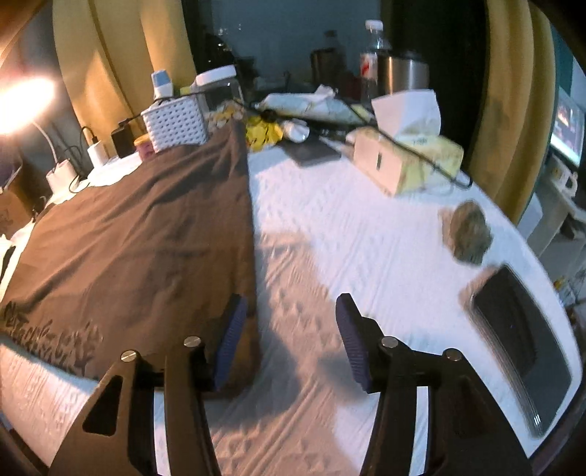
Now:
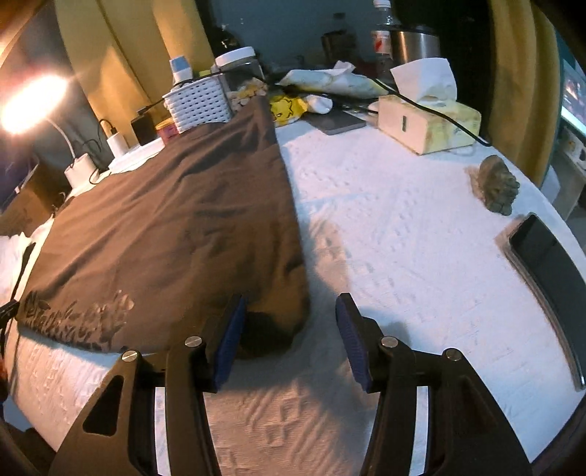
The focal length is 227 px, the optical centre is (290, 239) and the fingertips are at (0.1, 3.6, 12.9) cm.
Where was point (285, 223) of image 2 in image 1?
[244, 269]
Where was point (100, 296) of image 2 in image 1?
[73, 320]
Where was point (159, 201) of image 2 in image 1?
[130, 228]
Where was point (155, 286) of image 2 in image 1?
[122, 323]
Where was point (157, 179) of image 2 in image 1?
[130, 201]
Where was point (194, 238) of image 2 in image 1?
[157, 278]
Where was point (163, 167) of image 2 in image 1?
[137, 189]
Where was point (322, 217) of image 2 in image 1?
[279, 265]
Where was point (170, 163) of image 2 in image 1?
[144, 186]
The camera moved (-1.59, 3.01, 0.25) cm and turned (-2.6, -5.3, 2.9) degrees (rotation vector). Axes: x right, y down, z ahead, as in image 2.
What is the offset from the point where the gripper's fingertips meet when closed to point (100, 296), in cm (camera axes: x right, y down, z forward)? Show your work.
In image 1: (73, 320)
Lens distortion: too large to triangulate
Depth by eye ≈ 14.9 cm
Right of the camera ≈ -17.6 cm
Down from the camera ≈ 5.3 cm
Offset = (right, down, depth) - fingertips = (-17.6, 5.3, 14.9) - (0.1, 3.6, 12.9) = (-17.7, 1.7, 2.0) cm
Would closing now pinch that exact spot? no
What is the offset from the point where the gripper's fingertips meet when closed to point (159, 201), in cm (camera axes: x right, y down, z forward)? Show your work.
In image 1: (130, 228)
Lens distortion: too large to triangulate
Depth by eye ≈ 21.8 cm
Right of the camera ≈ -14.5 cm
Down from the camera ≈ -4.2 cm
Offset = (right, down, depth) - fingertips = (-14.5, -4.2, 21.8) - (0.1, 3.6, 12.9) = (-14.6, -7.8, 8.9) cm
Would closing now pinch that exact spot? no
